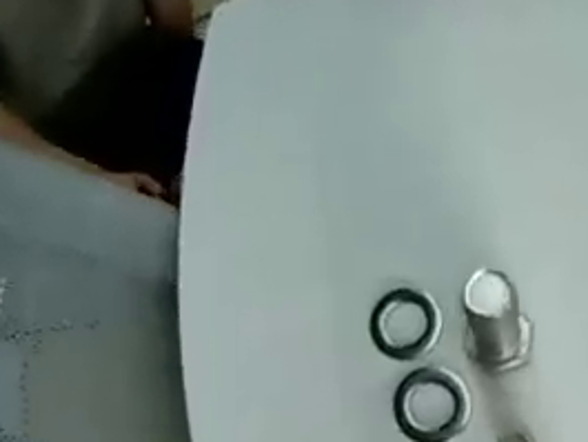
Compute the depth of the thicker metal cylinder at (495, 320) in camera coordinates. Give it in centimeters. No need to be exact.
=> About 14 centimeters
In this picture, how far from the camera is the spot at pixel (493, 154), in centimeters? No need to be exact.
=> About 24 centimeters
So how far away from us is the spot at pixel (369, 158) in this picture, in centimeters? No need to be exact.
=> About 28 centimeters
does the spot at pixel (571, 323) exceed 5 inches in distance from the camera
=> Yep
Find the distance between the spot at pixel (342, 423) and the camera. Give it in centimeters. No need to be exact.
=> About 21 centimeters
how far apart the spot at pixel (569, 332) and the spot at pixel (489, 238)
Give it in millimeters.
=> About 62 millimeters
